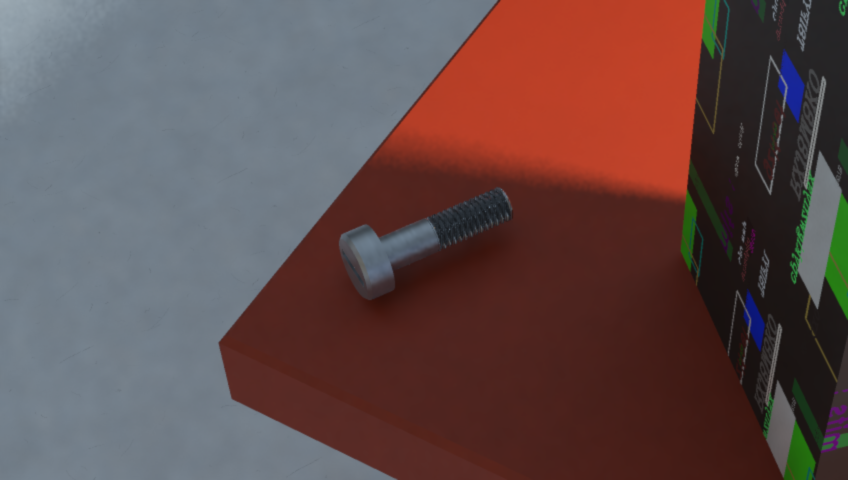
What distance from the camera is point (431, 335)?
1.484 ft

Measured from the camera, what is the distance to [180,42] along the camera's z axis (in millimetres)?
1459

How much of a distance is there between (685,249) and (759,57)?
10.1cm

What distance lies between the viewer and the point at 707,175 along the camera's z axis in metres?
0.43

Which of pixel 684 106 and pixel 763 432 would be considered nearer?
pixel 763 432

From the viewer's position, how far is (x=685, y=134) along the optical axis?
49.4 centimetres

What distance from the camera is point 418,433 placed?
1.425ft

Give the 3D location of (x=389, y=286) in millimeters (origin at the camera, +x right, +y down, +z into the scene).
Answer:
(-9, 12, 453)

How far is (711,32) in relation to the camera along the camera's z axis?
39.7 centimetres

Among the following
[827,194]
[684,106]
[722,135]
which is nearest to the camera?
[827,194]

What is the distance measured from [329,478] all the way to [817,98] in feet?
2.84

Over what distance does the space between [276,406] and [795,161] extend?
16.8 centimetres

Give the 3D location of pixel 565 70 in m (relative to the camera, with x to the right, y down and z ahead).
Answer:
(0.042, -0.050, 0.513)

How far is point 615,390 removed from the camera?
0.44 metres

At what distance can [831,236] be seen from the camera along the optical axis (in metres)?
0.35

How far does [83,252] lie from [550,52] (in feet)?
2.79

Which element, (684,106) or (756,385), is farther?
(684,106)
